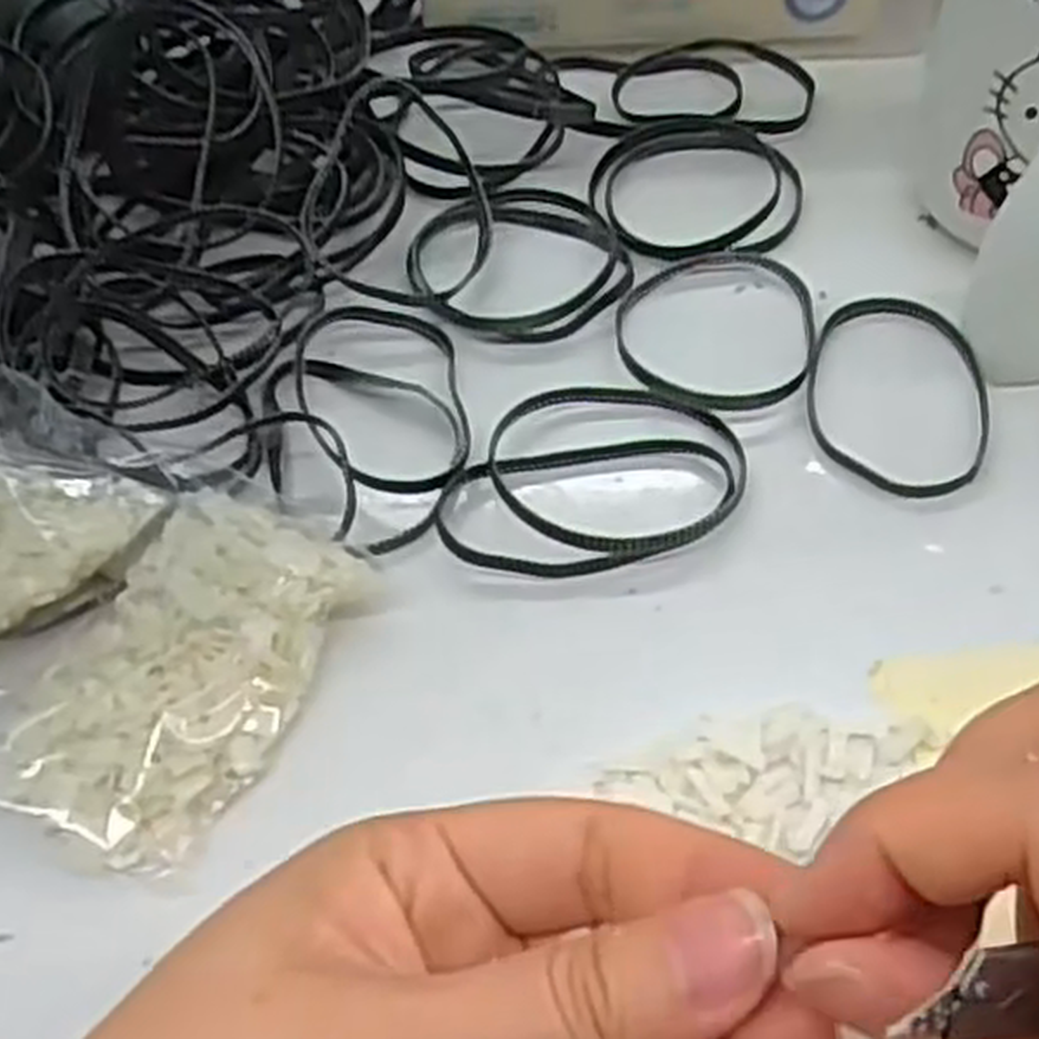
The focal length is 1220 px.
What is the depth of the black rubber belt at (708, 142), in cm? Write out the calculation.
Opposite edges: (588, 192), (804, 192)
Actual size: about 6.6 cm
Size in the image = 804 - 588 = 216 px
Distance from the camera = focal length * actual size / size in the image = 1220 * 6.6 / 216 = 37.3 cm
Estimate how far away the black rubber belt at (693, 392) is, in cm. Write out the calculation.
Opposite edges: (613, 331), (817, 331)
Actual size: about 5.7 cm
Size in the image = 817 - 613 = 204 px
Distance from the camera = focal length * actual size / size in the image = 1220 * 5.7 / 204 = 34.1 cm
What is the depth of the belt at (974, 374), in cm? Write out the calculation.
Opposite edges: (897, 297), (898, 497)
Actual size: about 5.3 cm
Size in the image = sqrt((898 - 897)^2 + (497 - 297)^2) = 200 px
Distance from the camera = focal length * actual size / size in the image = 1220 * 5.3 / 200 = 32.3 cm
